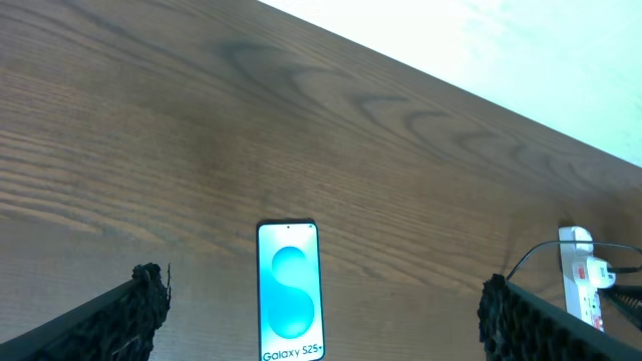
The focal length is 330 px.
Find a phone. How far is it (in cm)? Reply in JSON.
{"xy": [288, 264], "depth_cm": 38.1}
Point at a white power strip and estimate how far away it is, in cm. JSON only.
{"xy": [583, 299], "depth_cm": 54.3}
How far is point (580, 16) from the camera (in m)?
0.418
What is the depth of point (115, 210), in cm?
33.2
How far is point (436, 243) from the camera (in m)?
0.482
